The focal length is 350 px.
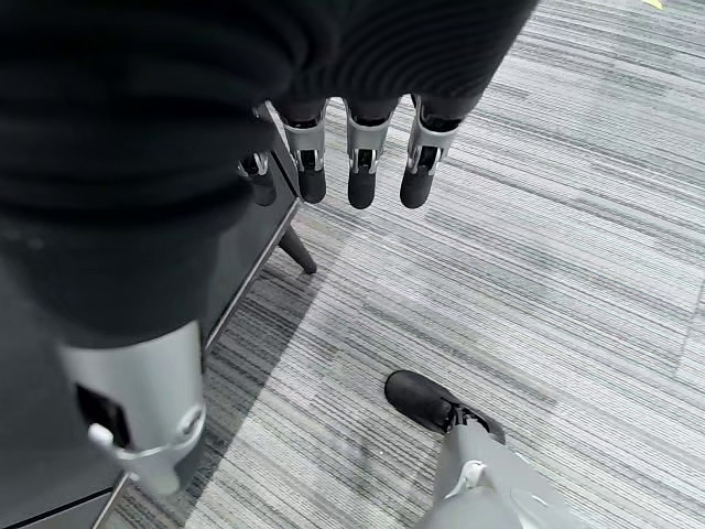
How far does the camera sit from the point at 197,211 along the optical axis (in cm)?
6.8

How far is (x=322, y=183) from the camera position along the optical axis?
0.647 feet

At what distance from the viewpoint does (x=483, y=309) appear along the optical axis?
577 mm

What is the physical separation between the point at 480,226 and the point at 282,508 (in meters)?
0.573

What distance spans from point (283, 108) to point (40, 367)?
0.246 m

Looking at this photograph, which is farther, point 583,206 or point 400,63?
point 583,206

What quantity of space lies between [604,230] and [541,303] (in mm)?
168

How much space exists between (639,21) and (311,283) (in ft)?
2.778

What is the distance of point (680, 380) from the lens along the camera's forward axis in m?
0.506

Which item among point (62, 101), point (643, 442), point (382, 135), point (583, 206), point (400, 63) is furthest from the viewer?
point (583, 206)

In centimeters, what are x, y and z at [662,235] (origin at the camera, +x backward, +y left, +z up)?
(-56.6, -53.3, 7.3)

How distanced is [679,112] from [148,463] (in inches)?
36.25

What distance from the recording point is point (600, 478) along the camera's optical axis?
1.600ft

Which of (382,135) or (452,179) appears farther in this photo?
(452,179)

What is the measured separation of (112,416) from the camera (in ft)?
0.260

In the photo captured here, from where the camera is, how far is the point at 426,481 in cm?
51.9

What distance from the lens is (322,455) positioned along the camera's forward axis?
0.556 metres

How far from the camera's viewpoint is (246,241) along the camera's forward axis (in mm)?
383

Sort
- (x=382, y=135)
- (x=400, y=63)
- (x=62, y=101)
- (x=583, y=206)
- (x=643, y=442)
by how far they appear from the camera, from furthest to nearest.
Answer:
1. (x=583, y=206)
2. (x=643, y=442)
3. (x=382, y=135)
4. (x=400, y=63)
5. (x=62, y=101)

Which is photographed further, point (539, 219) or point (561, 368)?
point (539, 219)

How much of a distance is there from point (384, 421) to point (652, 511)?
0.380 m

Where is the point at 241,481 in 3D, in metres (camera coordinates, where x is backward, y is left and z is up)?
(-0.566, 0.153, -0.326)

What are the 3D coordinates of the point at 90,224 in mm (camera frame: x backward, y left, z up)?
(-58, 41, 9)
